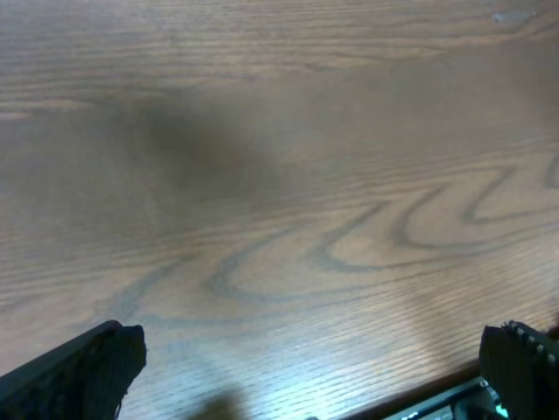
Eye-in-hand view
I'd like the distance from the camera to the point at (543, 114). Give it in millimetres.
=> 498 mm
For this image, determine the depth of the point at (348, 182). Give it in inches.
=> 17 in
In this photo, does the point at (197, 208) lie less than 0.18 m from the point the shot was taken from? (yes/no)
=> no
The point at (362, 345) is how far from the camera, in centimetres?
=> 39 cm
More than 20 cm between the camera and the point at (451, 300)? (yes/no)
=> yes
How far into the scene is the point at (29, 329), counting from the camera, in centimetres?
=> 36 cm
